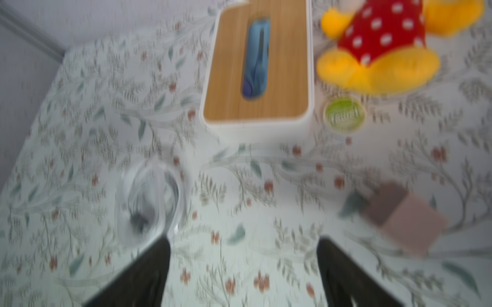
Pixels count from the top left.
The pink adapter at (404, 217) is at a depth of 5.7 in.
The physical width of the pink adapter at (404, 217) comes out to 1.7 in.
